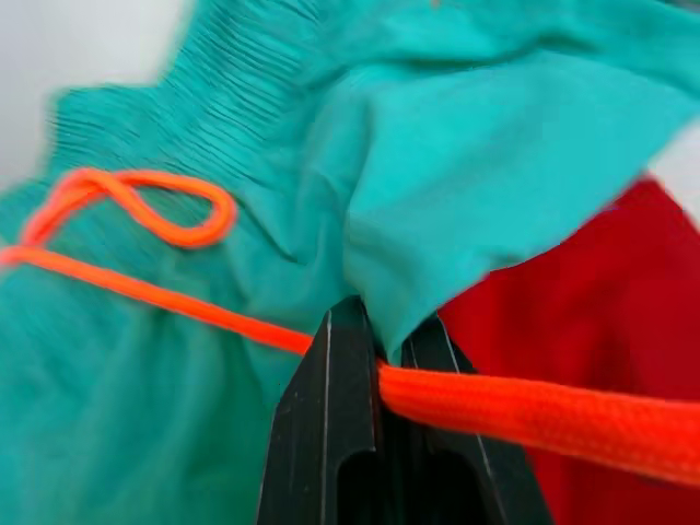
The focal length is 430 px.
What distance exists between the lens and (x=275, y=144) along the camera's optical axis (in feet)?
0.472

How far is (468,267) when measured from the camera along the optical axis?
0.076 m

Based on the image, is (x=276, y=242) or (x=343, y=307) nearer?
(x=343, y=307)

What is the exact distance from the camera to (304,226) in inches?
4.57

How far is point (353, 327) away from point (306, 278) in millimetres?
40

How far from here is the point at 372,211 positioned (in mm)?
88

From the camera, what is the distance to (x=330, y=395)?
62mm

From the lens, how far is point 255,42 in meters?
0.150

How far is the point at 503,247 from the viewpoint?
82 millimetres

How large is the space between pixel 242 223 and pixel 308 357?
0.222 feet

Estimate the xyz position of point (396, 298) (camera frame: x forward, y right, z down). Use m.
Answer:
(0.074, 0.008, 0.007)

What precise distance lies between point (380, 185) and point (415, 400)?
1.91 inches

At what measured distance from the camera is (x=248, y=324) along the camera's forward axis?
0.102 metres

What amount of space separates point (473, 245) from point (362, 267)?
2.1cm

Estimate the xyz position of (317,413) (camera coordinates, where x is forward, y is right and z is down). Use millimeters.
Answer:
(60, -5, 22)

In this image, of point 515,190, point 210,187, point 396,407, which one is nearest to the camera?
point 396,407

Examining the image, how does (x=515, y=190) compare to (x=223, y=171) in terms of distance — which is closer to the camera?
(x=515, y=190)

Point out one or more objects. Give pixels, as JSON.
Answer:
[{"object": "shorts", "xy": [461, 165]}, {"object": "t-shirt", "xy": [569, 317]}]
